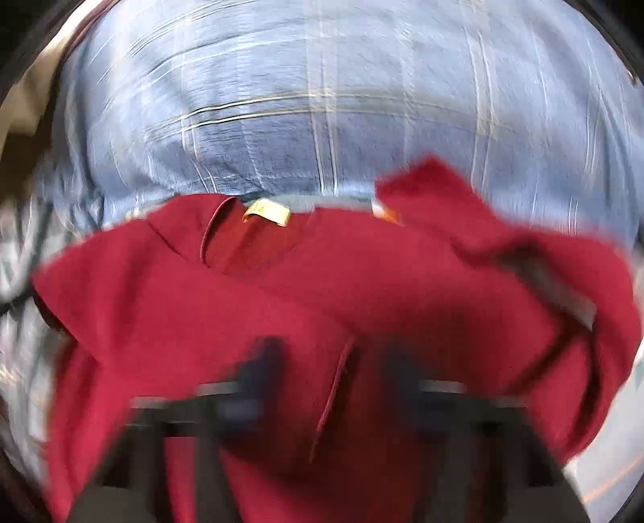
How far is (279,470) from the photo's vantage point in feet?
0.282

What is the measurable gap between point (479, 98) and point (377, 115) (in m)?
0.105

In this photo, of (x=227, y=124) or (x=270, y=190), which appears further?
(x=270, y=190)

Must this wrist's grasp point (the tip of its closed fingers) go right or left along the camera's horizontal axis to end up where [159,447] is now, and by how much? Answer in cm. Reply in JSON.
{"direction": "left", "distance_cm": 5.1}

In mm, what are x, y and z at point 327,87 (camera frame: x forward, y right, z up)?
(180, 2, 169)

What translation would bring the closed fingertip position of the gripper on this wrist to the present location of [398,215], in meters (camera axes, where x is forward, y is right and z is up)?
(0.087, 0.066, 0.089)

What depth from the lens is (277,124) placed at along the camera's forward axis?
0.206 m

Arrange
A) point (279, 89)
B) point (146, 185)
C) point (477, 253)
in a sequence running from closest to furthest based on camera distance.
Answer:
point (477, 253) < point (279, 89) < point (146, 185)

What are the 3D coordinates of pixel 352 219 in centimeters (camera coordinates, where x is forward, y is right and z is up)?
(19.5, 2.2, 4.3)

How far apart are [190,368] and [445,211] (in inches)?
8.73

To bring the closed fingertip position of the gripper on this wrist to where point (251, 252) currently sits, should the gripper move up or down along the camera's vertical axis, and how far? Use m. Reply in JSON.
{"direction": "up", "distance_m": 0.052}

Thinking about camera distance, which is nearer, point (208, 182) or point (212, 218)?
point (212, 218)

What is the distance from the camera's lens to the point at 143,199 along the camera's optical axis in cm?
26.9

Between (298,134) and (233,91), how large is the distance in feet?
0.285

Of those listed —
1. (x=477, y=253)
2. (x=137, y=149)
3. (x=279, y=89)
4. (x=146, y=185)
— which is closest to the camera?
(x=477, y=253)

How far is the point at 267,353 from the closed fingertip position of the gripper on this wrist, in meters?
0.040

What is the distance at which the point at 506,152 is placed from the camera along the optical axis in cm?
17.6

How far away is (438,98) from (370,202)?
131 mm

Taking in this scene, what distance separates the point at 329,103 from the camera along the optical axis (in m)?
0.189

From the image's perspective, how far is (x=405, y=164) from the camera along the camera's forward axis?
214 mm

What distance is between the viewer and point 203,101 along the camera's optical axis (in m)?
0.192

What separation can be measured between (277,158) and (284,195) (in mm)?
44

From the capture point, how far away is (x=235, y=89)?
0.185 metres

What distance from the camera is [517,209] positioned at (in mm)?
208

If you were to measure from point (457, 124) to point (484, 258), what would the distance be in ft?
0.430

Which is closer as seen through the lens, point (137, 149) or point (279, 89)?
point (279, 89)

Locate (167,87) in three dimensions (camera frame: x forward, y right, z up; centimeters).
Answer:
(18.0, -18.3, 21.4)
